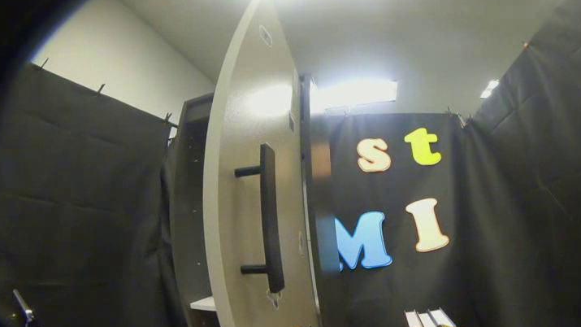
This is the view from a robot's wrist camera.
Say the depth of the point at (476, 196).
38.8 in
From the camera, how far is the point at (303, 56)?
101.6 in
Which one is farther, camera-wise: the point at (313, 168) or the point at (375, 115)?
The point at (375, 115)
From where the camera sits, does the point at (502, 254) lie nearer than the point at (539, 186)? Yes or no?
No
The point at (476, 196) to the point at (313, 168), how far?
36.4 in
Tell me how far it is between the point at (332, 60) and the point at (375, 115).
57.5 in
